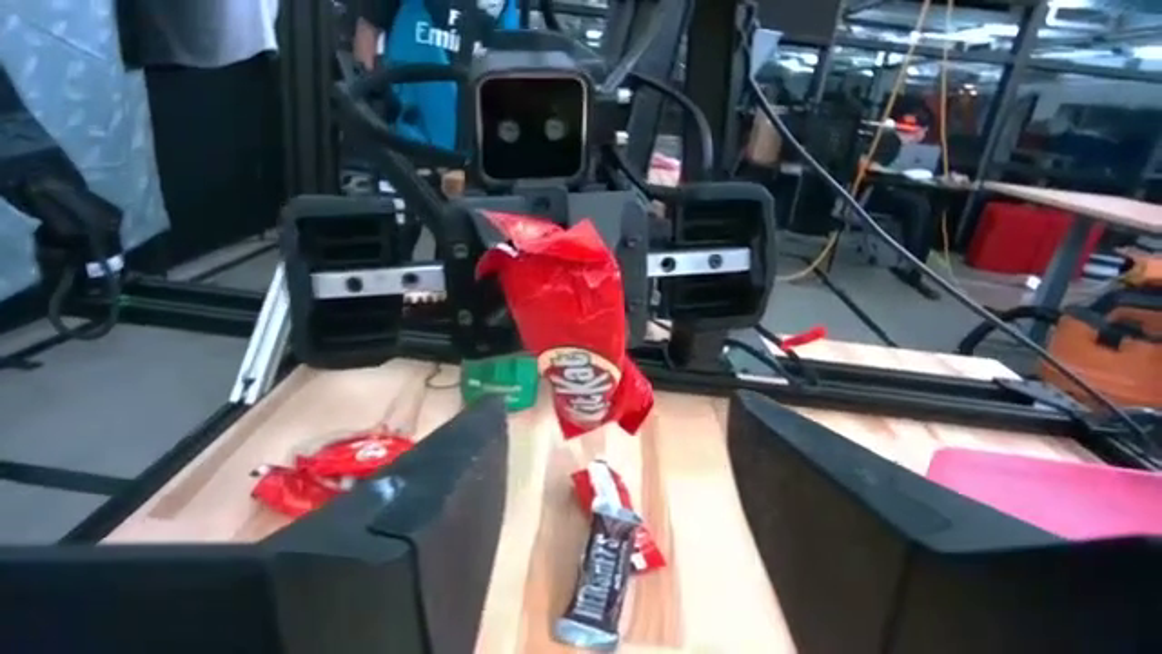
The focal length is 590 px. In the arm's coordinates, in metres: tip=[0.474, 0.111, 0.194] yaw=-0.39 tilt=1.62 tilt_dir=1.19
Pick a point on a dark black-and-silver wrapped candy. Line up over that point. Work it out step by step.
Dark black-and-silver wrapped candy: at (596, 580)
Where the gripper would land: below the image
Error right in the image ≈ 0.018 m
Error up in the image ≈ 0.161 m
Image right, in the arm's axes = (cos(yaw), sin(yaw)) = (cos(-0.39), sin(-0.39)) = (0.925, -0.380)
Image up, in the arm's axes = (-sin(yaw), cos(yaw)) = (0.380, 0.925)
Move = error right × image right + error up × image up = 0.018 × (0.925, -0.380) + 0.161 × (0.380, 0.925) = (0.078, 0.142) m
Target = tip + move = (0.474, 0.111) + (0.078, 0.142) = (0.552, 0.253) m
Distance to move = √(0.078² + 0.142²) = 0.162 m
Already lined up (within 0.02 m)? 0.162 ≥ 0.02, so no
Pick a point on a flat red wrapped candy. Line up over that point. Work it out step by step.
Flat red wrapped candy: at (334, 465)
Where the gripper would land: below the image
Error right in the image ≈ -0.146 m
Error up in the image ≈ 0.223 m
Image right, in the arm's axes = (cos(yaw), sin(yaw)) = (cos(-0.39), sin(-0.39)) = (0.925, -0.380)
Image up, in the arm's axes = (-sin(yaw), cos(yaw)) = (0.380, 0.925)
Move = error right × image right + error up × image up = -0.146 × (0.925, -0.380) + 0.223 × (0.380, 0.925) = (-0.050, 0.262) m
Target = tip + move = (0.474, 0.111) + (-0.050, 0.262) = (0.424, 0.373) m
Distance to move = √((-0.050)² + 0.262²) = 0.267 m
Already lined up (within 0.02 m)? 0.267 ≥ 0.02, so no
